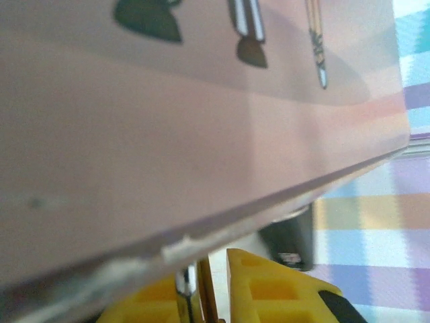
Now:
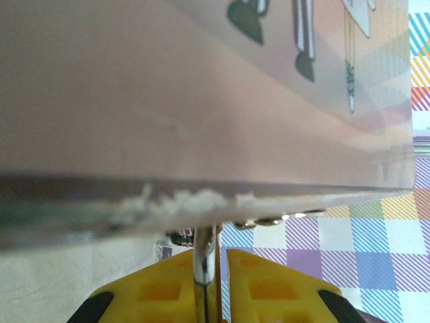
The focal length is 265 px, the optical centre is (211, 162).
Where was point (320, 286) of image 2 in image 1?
on the gripper
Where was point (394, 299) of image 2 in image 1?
out of view
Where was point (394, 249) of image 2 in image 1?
out of view
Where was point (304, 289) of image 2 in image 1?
on the gripper
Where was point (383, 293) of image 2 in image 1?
out of view
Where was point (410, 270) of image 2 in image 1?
out of view
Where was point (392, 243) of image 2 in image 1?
out of view
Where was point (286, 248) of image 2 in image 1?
[409, 267]
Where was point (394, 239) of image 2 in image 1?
out of view
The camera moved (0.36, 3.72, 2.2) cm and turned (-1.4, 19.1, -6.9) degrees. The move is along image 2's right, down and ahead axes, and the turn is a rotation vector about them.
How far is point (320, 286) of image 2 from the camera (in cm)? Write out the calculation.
Match in image 1: it moves with the camera, so can't triangulate
Depth: about 6.4 cm
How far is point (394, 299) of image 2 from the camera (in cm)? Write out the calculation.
Match in image 1: out of view, so can't triangulate
Depth: about 63.7 cm
